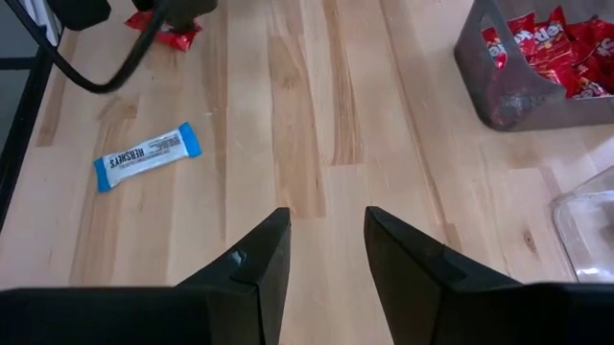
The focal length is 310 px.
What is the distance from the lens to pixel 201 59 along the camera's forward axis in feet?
1.119

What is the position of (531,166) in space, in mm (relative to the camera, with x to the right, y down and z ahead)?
(216, -4, 296)

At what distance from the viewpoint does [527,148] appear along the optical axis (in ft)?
0.997

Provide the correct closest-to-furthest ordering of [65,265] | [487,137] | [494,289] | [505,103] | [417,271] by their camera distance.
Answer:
[494,289]
[417,271]
[65,265]
[505,103]
[487,137]

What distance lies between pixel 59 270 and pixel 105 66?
212 millimetres

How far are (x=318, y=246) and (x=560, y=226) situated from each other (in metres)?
0.214

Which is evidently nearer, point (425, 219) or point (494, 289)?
point (494, 289)

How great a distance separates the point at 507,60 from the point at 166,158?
308 millimetres

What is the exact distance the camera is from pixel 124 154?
0.916ft

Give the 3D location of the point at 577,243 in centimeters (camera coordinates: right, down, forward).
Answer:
(23.4, 6.3, 26.6)

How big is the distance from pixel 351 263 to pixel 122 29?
36.0 cm

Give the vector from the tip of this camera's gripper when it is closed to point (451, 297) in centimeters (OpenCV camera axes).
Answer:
(1.7, 0.5, -5.0)

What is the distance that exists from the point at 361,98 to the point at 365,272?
17.4cm

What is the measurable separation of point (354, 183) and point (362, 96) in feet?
0.325

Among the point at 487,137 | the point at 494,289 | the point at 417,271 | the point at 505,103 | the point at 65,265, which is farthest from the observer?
the point at 487,137

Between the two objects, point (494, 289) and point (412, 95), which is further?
point (412, 95)

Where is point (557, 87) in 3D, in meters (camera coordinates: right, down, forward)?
(0.197, -0.065, 0.241)

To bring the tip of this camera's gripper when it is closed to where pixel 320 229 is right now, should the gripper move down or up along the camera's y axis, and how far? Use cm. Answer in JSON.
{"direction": "down", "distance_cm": 3.1}

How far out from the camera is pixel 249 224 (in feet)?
0.875

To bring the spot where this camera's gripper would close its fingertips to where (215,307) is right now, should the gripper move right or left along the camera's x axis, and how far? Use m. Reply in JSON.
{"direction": "left", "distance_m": 0.021}

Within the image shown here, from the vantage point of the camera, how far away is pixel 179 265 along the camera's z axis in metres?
0.251

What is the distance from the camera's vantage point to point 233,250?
7.3cm

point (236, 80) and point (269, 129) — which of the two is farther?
point (236, 80)

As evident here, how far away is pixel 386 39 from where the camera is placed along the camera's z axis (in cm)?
36.0

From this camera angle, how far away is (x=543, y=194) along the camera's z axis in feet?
0.932

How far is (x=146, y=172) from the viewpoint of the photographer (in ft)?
0.932

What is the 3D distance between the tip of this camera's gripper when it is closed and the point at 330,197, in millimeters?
170
